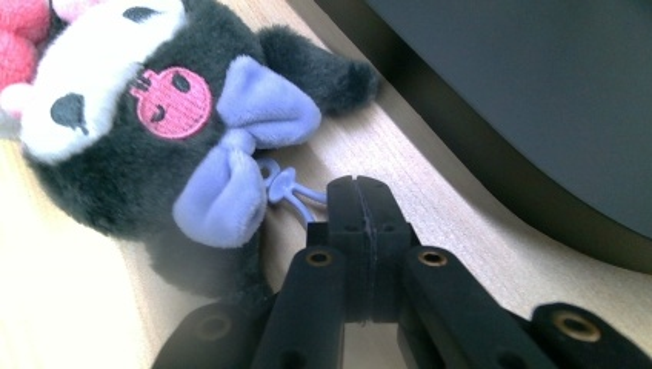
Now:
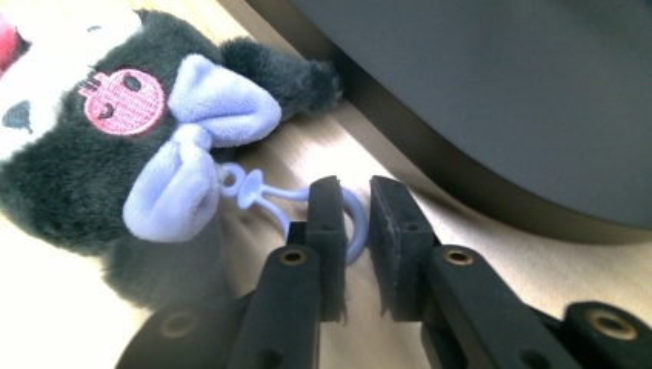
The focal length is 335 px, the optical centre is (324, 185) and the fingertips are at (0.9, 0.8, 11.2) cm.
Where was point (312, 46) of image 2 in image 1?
[366, 34]
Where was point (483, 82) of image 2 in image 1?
[551, 84]
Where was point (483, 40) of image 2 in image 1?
[555, 40]
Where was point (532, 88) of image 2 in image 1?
[607, 95]
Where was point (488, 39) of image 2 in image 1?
[560, 38]
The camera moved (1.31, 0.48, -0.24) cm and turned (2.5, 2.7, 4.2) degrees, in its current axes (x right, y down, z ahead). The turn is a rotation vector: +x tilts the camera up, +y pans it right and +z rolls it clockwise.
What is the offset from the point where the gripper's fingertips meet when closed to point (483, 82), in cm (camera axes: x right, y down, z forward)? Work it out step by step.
In image 1: (551, 84)
Lens distortion: small
Without the rotation = (551, 84) rotated by (-2.5, -2.7, -4.2) degrees = (519, 87)
Shift in x = 519 - 483 = 36 px
Pixels from centre = 519 - 324 = 195 px
Depth = (focal length · move right - pixels from centre · move ahead) / shift = (335 · 1.31 - 195 · (-0.24)) / 36 = (438.85 - (-46.8)) / 36 = 485.65 / 36 = 13.5 cm
Right of the camera = (x - centre x) · depth / focal length = (483 - 324) · 13.5 / 335 = 6.4 cm
Down from the camera = (y - centre y) · depth / focal length = (82 - 185) · 13.5 / 335 = -4.2 cm
From the fingertips = (right, down, depth) - fingertips = (6.4, -4.2, 13.5) - (0.9, 0.8, 11.2) = (5.5, -5.0, 2.3) cm
Would closing now pinch that exact spot? no
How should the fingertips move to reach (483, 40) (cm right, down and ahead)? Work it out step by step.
In image 1: (555, 40)
Lens distortion: small
Without the rotation = (555, 40) rotated by (-2.5, -2.7, -4.2) degrees = (518, 46)
Shift in x = 518 - 483 = 35 px
Pixels from centre = 518 - 324 = 194 px
Depth = (focal length · move right - pixels from centre · move ahead) / shift = (335 · 1.31 - 194 · (-0.24)) / 35 = (438.85 - (-46.56)) / 35 = 485.41 / 35 = 13.9 cm
Right of the camera = (x - centre x) · depth / focal length = (483 - 324) · 13.9 / 335 = 6.6 cm
Down from the camera = (y - centre y) · depth / focal length = (40 - 185) · 13.9 / 335 = -6.0 cm
From the fingertips = (right, down, depth) - fingertips = (6.6, -6.0, 13.9) - (0.9, 0.8, 11.2) = (5.7, -6.8, 2.7) cm
Would closing now pinch that exact spot? no
